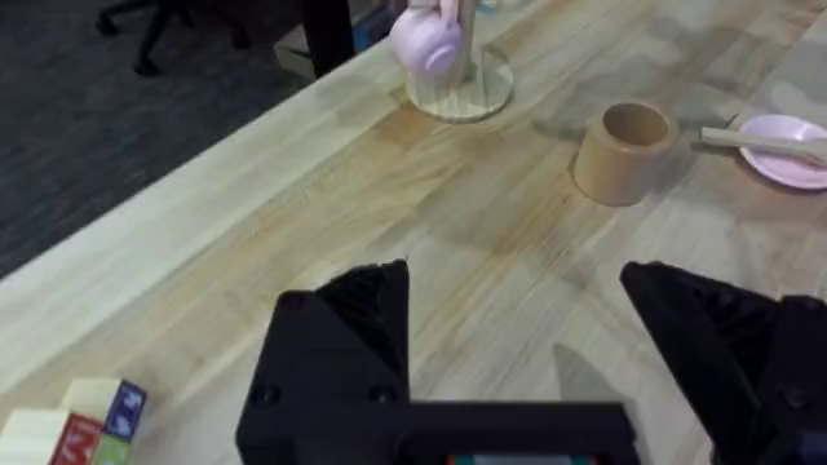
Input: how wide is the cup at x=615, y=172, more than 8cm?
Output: Nope
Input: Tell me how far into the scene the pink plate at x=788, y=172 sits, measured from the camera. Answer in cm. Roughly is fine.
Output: It's 37cm away.
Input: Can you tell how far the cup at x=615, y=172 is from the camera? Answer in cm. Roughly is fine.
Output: 33cm, roughly.
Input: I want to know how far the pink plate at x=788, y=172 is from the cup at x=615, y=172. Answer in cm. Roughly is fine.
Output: The distance is about 15cm.
